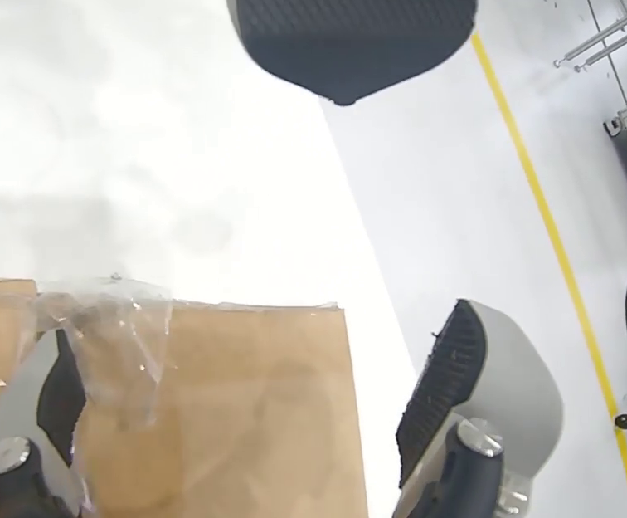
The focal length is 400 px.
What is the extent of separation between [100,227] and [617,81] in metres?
4.076

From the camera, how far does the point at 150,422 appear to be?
0.397ft

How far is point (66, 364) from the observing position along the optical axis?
0.093 metres

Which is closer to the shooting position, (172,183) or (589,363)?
(172,183)

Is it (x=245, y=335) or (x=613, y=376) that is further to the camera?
(x=613, y=376)

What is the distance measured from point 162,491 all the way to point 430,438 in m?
0.090

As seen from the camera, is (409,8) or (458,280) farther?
(458,280)

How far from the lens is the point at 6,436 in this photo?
0.233 ft

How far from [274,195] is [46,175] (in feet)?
0.623

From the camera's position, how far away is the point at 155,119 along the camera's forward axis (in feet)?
1.117

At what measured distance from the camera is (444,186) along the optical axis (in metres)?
1.629

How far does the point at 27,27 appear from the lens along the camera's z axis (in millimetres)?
307

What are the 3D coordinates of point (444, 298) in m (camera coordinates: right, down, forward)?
(0.443, 0.146, 1.449)

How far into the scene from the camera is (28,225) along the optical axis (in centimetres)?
26.5

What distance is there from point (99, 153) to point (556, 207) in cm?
225.5

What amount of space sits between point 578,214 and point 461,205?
983 millimetres

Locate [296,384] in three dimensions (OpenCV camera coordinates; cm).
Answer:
(-0.9, 5.4, 16.4)

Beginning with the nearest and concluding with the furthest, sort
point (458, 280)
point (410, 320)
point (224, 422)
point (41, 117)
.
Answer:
point (224, 422) → point (41, 117) → point (410, 320) → point (458, 280)

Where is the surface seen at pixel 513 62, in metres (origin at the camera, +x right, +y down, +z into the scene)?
(1.015, -1.003, 2.292)

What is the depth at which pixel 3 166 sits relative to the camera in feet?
0.879

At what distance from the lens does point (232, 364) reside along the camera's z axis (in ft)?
0.486

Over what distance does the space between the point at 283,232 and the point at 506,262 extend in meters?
1.571

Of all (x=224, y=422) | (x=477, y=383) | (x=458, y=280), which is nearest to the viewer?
(x=477, y=383)
